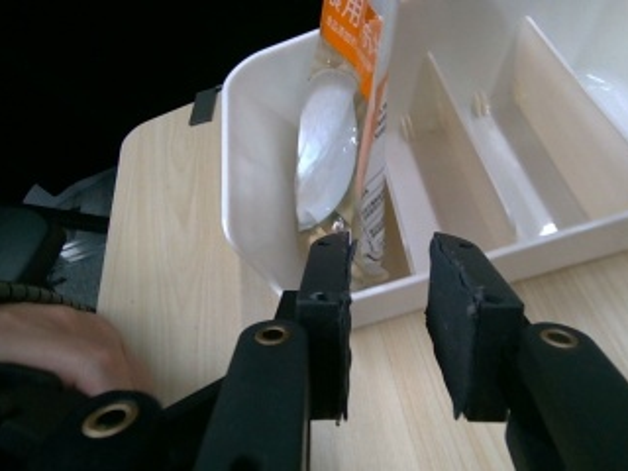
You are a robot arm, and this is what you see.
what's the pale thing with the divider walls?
It's a white plastic tray split into compartments.
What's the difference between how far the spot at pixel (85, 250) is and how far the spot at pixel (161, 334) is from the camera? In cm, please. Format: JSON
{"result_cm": 106.2}
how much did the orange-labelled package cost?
Can't tell from the photo.
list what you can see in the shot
Divided white tray, package with an orange label, wood-look tabletop, black gripper jaws, part of a hand.
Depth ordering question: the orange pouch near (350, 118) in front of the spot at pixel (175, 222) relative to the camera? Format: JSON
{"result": true}
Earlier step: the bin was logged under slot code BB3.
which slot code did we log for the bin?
BB3
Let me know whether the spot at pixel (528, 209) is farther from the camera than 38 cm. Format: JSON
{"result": false}
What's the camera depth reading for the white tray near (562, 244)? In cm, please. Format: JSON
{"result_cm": 17.6}
